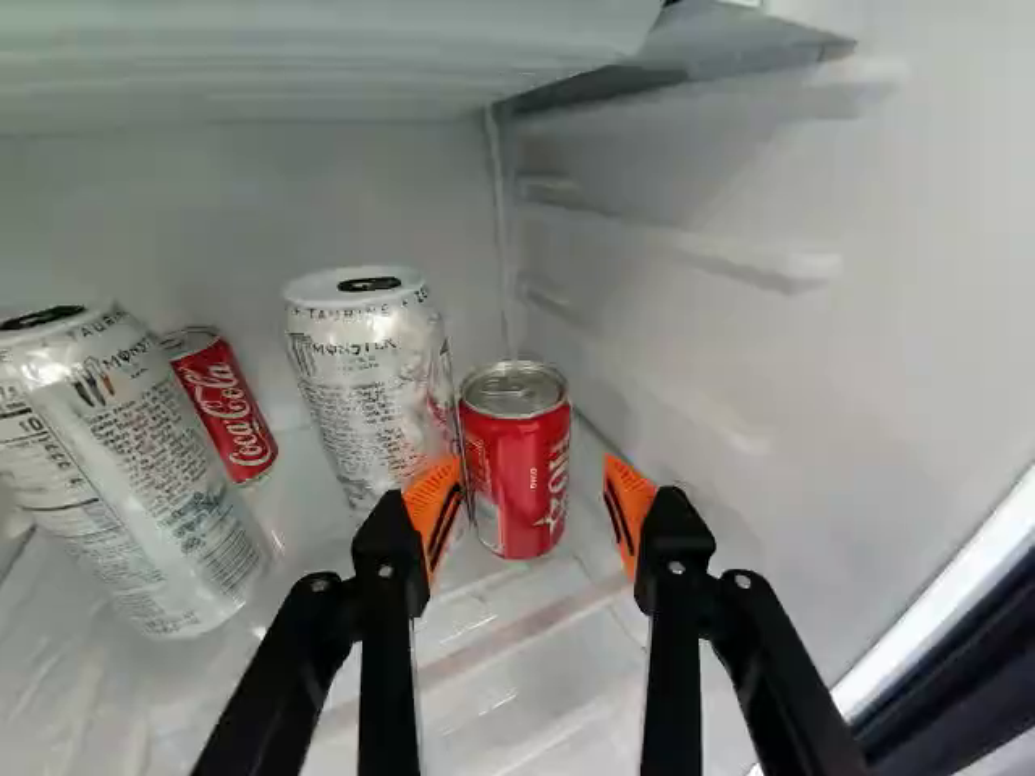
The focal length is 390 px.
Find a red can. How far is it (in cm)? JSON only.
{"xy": [206, 367], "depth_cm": 23.9}
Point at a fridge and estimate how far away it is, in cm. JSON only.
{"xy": [741, 210], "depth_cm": 16.7}
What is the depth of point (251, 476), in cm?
28.2
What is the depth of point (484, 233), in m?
0.348
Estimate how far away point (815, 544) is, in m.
0.174
